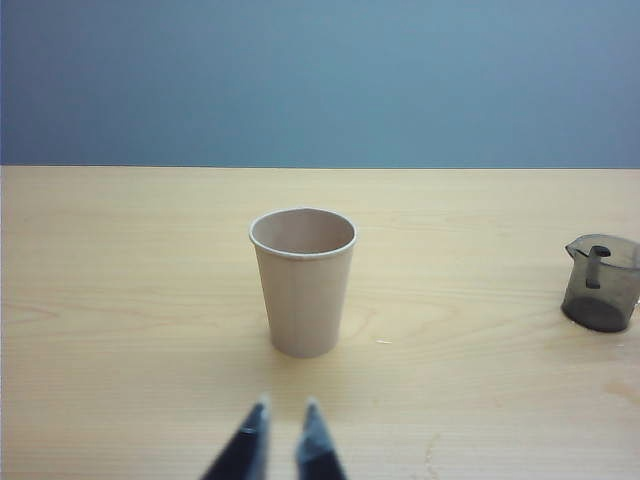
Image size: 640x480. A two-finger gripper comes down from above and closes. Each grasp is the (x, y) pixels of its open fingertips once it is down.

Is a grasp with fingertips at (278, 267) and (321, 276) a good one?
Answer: No

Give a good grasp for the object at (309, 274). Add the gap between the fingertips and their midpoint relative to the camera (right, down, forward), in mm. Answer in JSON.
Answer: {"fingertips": [[240, 265], [365, 262]], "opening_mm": 90, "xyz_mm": [-18, 16, 326]}

